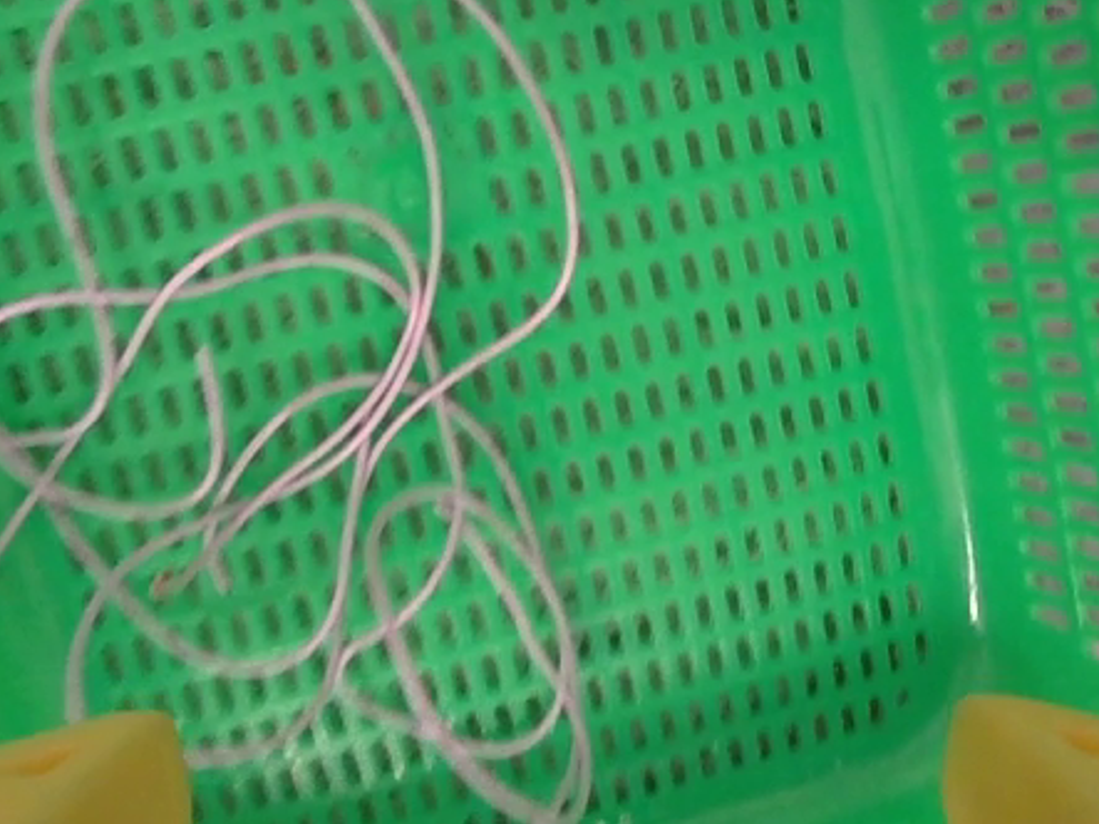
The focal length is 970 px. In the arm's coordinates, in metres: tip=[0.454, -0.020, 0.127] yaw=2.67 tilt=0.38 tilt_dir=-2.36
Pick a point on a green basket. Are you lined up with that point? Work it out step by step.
Green basket: pixel (874, 281)
Spot straight below the gripper: (499, 523)
Error right in the picture: about 0.079 m
Error up in the picture: about 0.046 m
Picture right, in the arm's axes = (cos(yaw), sin(yaw)) = (cos(2.67), sin(2.67)) = (-0.891, 0.454)
Picture up, in the arm's axes = (-sin(yaw), cos(yaw)) = (-0.454, -0.891)
Move = error right * picture right + error up * picture up = 0.079 * (-0.891, 0.454) + 0.046 * (-0.454, -0.891) = (-0.091, -0.005) m
New position = tip + move = (0.454, -0.020) + (-0.091, -0.005) = (0.363, -0.025) m
Distance to move = sqrt((-0.091)^2 + (-0.005)^2) = 0.091 m
Lined up (within 0.02 m)? 0.091 >= 0.02, so no
